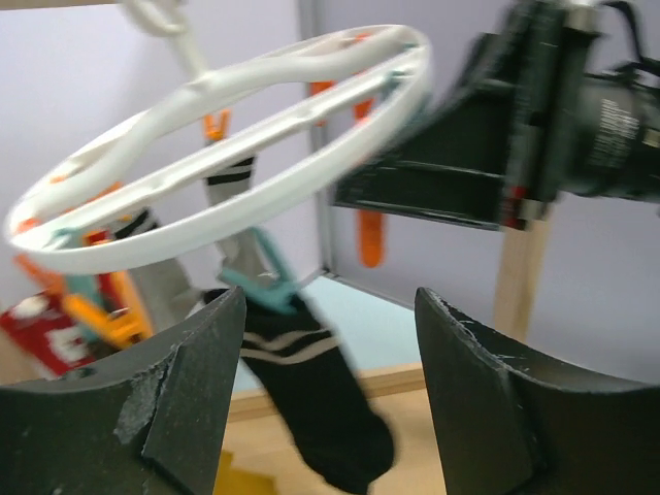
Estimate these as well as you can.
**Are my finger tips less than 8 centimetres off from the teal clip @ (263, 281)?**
no

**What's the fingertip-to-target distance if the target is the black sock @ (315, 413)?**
15.4 centimetres

